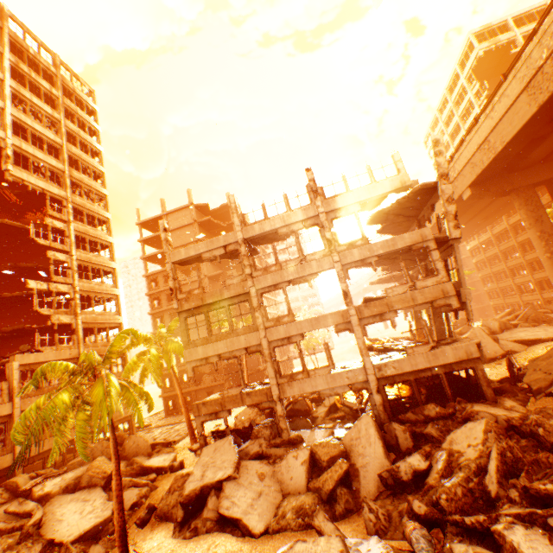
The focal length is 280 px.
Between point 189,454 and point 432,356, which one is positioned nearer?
point 432,356

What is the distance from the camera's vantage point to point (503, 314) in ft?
121

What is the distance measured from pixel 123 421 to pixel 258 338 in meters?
19.5

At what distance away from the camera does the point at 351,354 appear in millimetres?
70188

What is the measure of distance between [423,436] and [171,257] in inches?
646

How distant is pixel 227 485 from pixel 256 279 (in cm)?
972

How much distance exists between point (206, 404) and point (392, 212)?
1649 centimetres

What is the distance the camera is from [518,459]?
311 inches

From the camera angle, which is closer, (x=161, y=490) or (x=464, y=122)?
(x=161, y=490)

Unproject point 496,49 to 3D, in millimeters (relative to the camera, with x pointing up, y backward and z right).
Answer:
(33402, -40719, 32384)

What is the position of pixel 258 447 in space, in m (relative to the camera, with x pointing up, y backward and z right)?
(-8.68, -14.06, -0.90)

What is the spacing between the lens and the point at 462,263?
70500 millimetres

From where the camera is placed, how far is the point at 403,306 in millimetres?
14008

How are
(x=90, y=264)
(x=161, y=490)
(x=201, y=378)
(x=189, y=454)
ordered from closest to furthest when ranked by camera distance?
1. (x=161, y=490)
2. (x=189, y=454)
3. (x=90, y=264)
4. (x=201, y=378)

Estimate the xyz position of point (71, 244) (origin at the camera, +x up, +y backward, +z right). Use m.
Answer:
(2.92, -25.56, -18.97)

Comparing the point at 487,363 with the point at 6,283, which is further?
the point at 6,283

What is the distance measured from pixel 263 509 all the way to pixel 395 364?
8.40m

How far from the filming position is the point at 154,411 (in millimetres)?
48500

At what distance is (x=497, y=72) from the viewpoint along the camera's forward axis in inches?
1774

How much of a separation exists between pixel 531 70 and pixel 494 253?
42825 mm

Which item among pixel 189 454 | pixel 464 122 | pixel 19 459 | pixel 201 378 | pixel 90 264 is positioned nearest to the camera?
pixel 19 459

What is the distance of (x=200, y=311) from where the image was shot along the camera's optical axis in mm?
16688

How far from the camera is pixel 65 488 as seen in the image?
15344 millimetres
